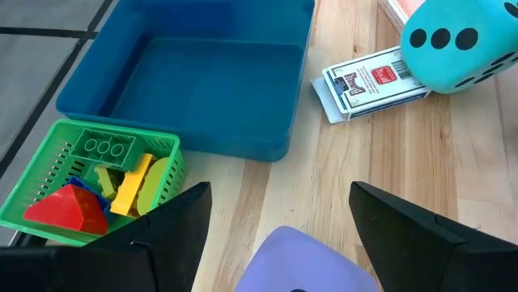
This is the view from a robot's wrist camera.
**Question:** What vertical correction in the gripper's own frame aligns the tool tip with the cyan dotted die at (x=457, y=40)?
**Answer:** Up by 6.6 centimeters.

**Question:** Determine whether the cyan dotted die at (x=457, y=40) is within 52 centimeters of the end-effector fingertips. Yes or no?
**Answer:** Yes.

